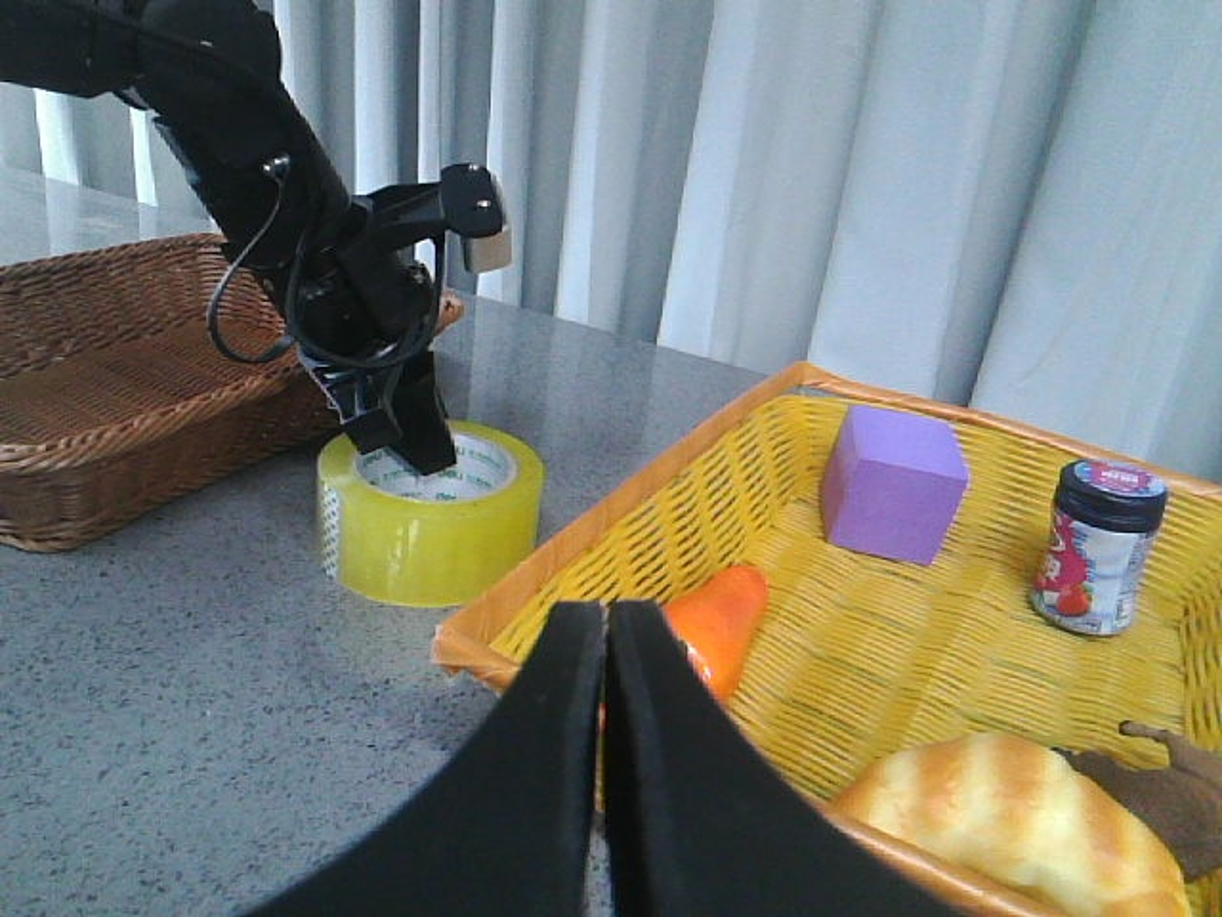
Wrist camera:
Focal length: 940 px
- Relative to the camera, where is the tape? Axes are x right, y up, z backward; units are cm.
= (-7.9, -3.6, -43.0)
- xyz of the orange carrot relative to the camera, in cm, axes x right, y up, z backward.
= (4.3, -7.5, -38.0)
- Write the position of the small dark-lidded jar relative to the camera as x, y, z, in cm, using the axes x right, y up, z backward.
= (23.6, -5.2, -45.4)
